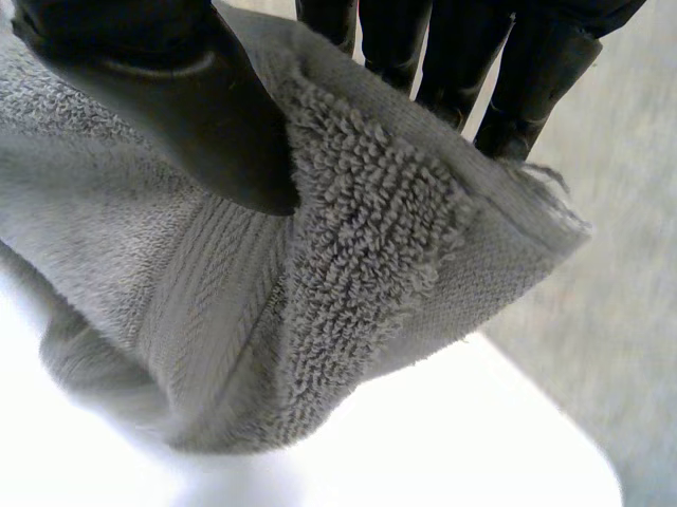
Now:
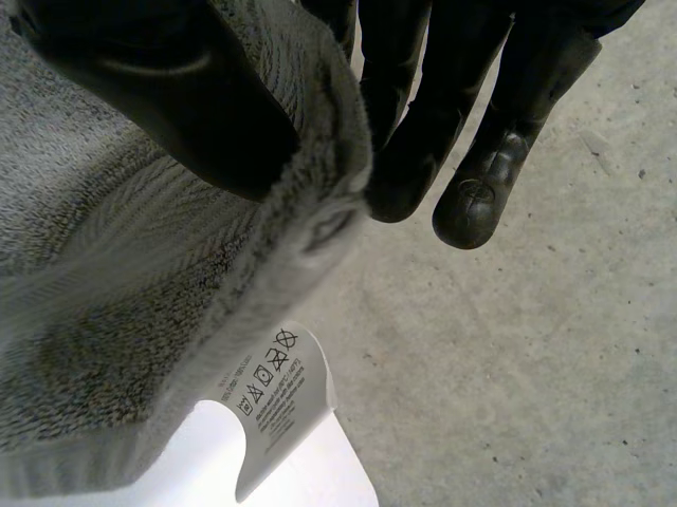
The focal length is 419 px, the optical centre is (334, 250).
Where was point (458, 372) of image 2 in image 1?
[669, 282]
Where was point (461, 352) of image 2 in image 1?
[666, 257]
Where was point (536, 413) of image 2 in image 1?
out of view
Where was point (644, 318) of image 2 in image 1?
out of view
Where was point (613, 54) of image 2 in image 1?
out of view
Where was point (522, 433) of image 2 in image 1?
out of view
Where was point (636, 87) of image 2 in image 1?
out of view
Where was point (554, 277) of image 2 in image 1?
out of view
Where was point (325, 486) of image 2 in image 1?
[543, 452]
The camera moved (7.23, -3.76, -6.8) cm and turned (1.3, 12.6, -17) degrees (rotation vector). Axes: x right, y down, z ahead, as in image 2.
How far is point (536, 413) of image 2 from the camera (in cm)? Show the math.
Match in image 1: out of view, so can't triangulate
Depth ≈ 62.7 cm
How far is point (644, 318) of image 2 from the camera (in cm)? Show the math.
Match in image 1: out of view, so can't triangulate
Depth ≈ 57.7 cm
